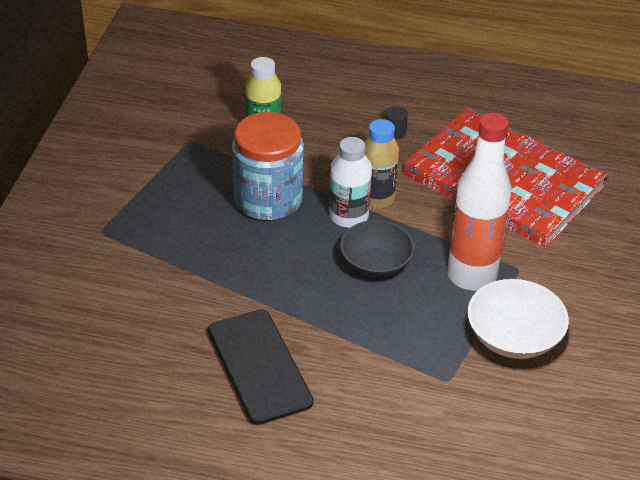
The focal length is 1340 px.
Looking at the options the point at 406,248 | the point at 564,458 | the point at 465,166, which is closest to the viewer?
the point at 564,458

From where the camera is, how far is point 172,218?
1650mm

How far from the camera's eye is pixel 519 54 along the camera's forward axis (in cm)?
296.7

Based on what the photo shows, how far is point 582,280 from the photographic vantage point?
62.55 inches

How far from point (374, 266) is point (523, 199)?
215 millimetres

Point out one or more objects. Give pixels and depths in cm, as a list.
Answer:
- phone [260,367]: 147.1 cm
- bottle [350,184]: 159.6 cm

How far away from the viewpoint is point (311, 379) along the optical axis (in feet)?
4.83

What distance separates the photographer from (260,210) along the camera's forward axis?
5.356 feet

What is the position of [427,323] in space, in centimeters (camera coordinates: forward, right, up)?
(153.4, 12.3, -9.6)

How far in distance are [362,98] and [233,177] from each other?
0.28 meters

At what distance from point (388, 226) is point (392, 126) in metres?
0.12

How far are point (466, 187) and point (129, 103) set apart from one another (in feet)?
1.80

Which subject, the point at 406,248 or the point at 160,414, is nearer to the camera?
the point at 160,414

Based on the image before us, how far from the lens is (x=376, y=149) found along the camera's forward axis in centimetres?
161.3

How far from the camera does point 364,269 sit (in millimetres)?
1551

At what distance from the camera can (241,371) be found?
1.47 m

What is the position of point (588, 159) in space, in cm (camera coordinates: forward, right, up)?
(174.7, 35.1, 10.5)

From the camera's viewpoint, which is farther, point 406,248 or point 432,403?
point 406,248
